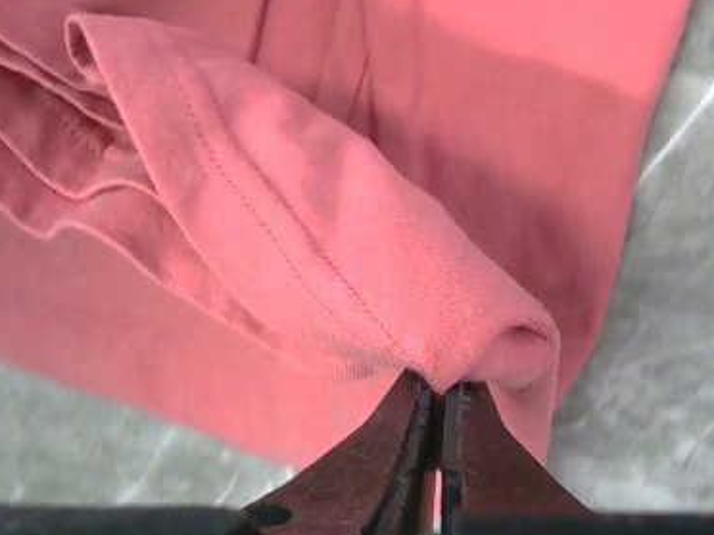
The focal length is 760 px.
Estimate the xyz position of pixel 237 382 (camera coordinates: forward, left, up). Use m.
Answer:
(0.275, 0.041, -0.041)

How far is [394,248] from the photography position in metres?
0.137

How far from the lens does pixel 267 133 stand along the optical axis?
0.159 metres

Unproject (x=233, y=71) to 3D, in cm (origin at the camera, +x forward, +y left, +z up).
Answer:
(17.2, 2.7, 4.3)

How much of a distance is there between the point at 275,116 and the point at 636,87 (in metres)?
0.119

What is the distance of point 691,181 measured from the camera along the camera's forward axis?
0.757ft

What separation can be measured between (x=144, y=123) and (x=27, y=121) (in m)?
0.042

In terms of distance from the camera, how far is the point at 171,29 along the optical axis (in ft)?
0.590

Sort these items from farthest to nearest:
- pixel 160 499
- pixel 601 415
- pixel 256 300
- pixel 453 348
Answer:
pixel 160 499
pixel 601 415
pixel 256 300
pixel 453 348

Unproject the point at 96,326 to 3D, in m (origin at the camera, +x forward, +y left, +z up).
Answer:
(0.280, 0.090, -0.021)

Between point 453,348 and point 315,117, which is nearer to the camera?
point 453,348

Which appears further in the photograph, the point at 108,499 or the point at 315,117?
the point at 108,499

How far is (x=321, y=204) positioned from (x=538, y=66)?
0.113 m

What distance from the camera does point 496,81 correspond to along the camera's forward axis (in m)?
0.231

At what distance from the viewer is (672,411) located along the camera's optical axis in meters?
0.248

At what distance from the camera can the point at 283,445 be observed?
0.281 metres

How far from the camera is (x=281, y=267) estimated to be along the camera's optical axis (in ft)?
0.469

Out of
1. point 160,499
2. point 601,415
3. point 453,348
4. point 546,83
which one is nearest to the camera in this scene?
point 453,348

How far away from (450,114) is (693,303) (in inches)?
4.02

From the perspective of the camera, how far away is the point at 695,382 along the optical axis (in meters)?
0.244

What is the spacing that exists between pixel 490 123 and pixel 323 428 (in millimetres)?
121

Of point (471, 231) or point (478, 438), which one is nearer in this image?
point (478, 438)

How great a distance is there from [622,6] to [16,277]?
0.721ft
